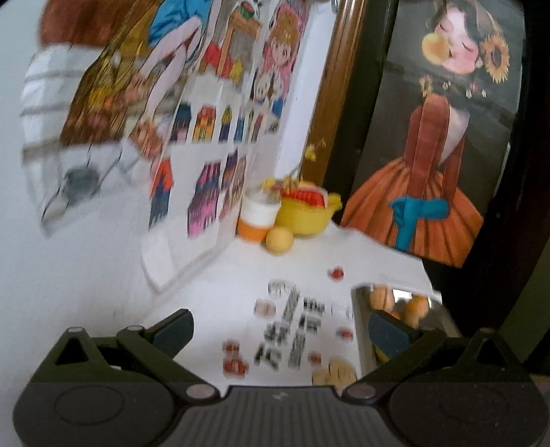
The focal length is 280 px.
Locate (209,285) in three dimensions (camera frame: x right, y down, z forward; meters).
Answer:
(-0.104, 0.098, 0.421)

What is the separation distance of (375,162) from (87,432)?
1048mm

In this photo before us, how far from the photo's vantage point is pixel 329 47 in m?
0.678

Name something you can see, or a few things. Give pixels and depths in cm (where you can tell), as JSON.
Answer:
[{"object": "shiny metal tray", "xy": [363, 321]}, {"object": "pale fruit", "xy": [280, 240], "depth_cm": 56.3}, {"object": "white tabletop", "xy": [308, 262], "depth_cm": 57.6}, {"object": "yellow bowl", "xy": [304, 214], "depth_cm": 62.7}]

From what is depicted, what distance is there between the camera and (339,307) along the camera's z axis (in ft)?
1.467

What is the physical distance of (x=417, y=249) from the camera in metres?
1.023

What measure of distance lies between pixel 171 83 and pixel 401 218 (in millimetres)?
973

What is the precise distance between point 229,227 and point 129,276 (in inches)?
11.66

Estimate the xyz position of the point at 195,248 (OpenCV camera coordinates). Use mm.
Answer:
(-122, 38, 408)

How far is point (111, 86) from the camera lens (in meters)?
0.174

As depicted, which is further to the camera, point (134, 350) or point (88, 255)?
point (88, 255)

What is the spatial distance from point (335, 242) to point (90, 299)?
59.3 cm

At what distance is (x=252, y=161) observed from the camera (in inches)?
23.04

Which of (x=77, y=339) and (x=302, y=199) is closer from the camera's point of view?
(x=77, y=339)

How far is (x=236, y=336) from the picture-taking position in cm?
33.4

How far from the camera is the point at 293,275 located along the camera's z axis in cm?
51.5

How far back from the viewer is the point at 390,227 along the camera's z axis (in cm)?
102.1

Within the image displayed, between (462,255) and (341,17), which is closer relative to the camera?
(341,17)
